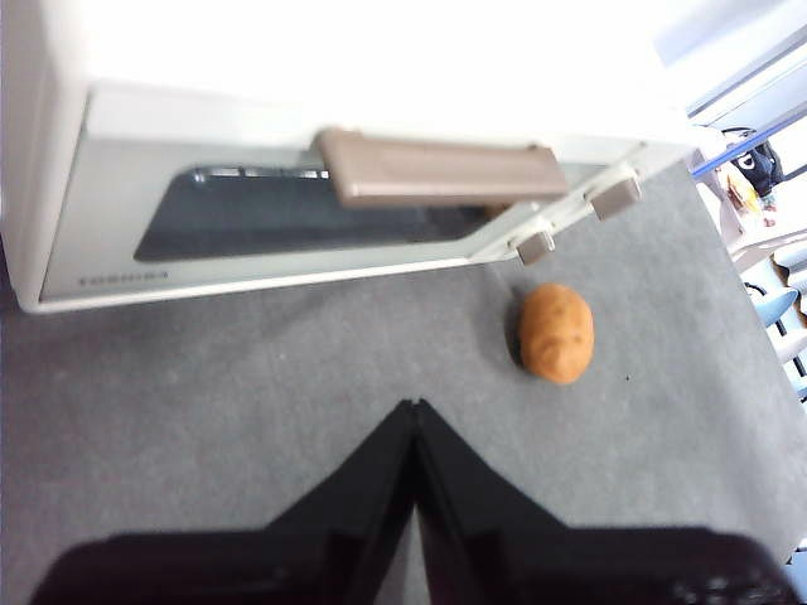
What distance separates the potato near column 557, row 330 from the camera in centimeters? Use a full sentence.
The potato near column 557, row 330 is at a depth of 46.5 centimeters.
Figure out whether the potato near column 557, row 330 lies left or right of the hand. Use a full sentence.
To reach the potato near column 557, row 330, the hand has to go right.
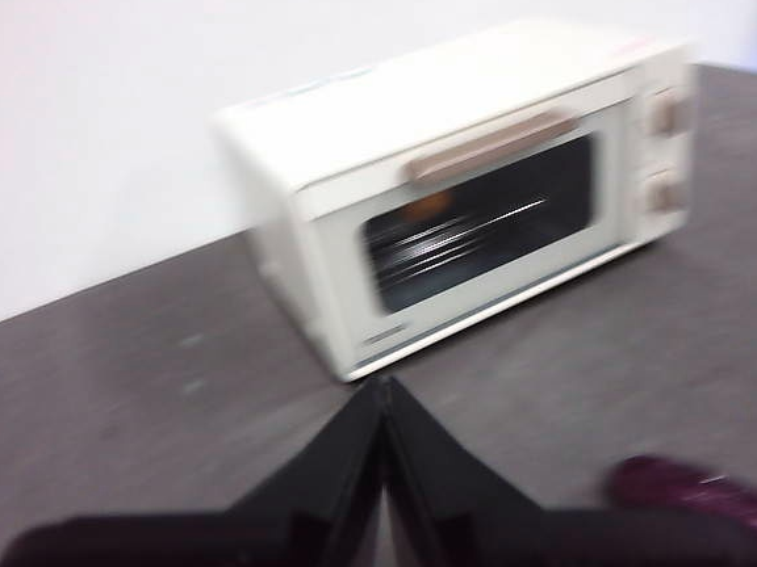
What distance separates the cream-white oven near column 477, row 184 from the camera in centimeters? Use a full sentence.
The cream-white oven near column 477, row 184 is at a depth of 44.9 centimeters.
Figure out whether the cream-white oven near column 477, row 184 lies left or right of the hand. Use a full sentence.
To reach the cream-white oven near column 477, row 184, the hand has to go right.
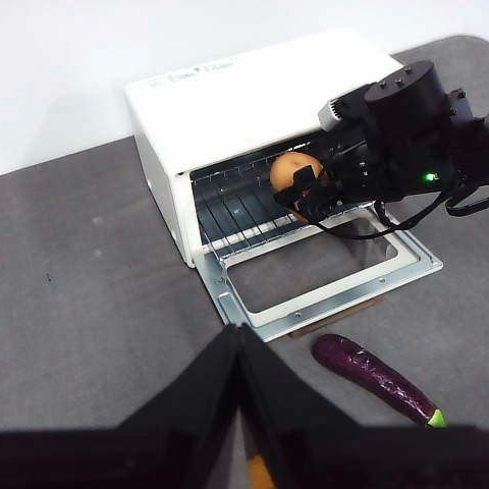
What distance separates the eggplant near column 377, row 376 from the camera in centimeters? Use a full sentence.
The eggplant near column 377, row 376 is at a depth of 51.8 centimeters.
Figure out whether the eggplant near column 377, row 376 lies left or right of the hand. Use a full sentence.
To reach the eggplant near column 377, row 376, the hand has to go right.
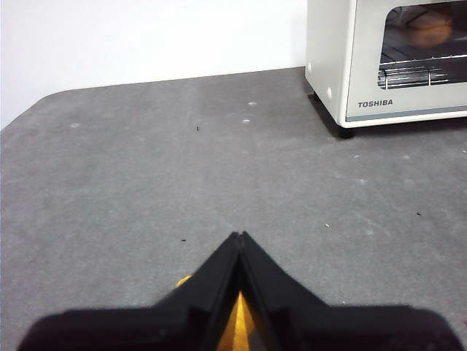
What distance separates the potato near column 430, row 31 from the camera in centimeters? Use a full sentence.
The potato near column 430, row 31 is at a depth of 35.4 centimeters.
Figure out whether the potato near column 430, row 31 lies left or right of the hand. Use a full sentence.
To reach the potato near column 430, row 31, the hand has to go right.
